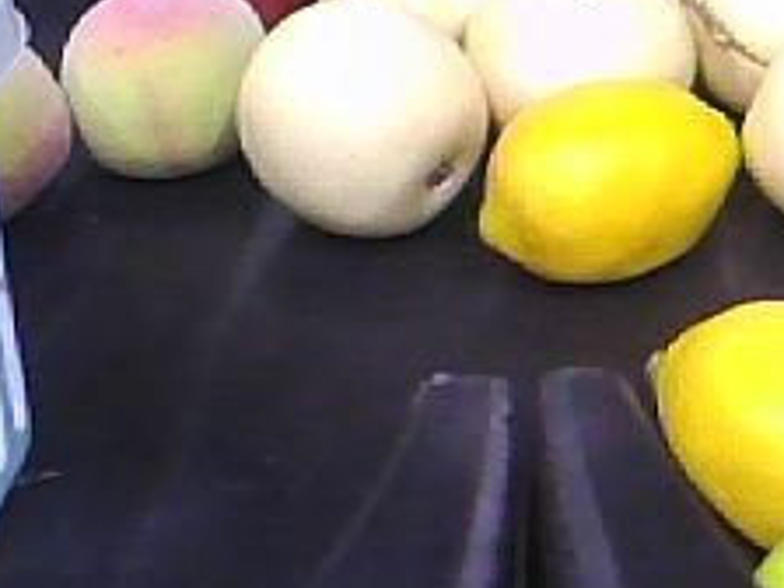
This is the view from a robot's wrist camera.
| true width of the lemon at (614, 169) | 81 mm |
